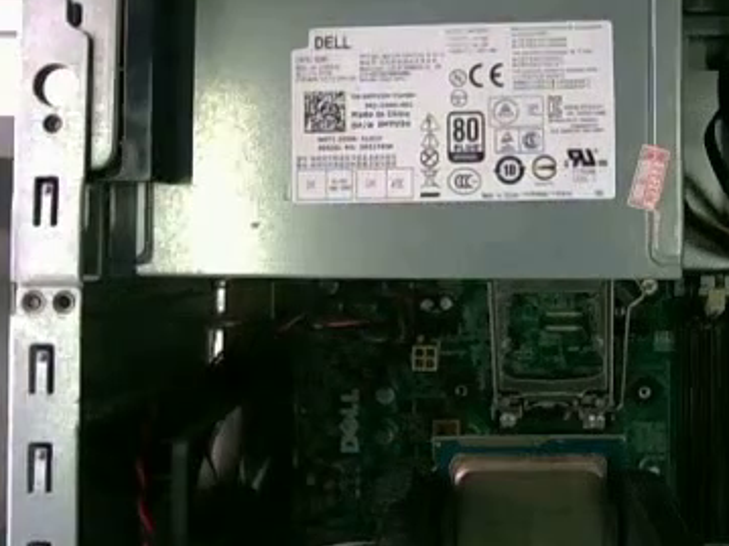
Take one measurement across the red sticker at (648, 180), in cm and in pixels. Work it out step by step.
Real size ≈ 1.5 cm
Opposite edges: (642, 207), (657, 146)
Size in pixels = √((657 - 642)² + (207 - 146)²) = 63 px
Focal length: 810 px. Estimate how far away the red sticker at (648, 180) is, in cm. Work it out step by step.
Depth = focal length × real size / size in pixels = 810 × 1.5 / 63 = 19.3 cm
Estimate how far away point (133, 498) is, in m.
0.194
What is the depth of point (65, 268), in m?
0.181
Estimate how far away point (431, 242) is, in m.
0.193
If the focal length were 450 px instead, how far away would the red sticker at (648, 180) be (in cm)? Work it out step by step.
Depth = focal length × real size / size in pixels = 450 × 1.5 / 63 = 10.7 cm
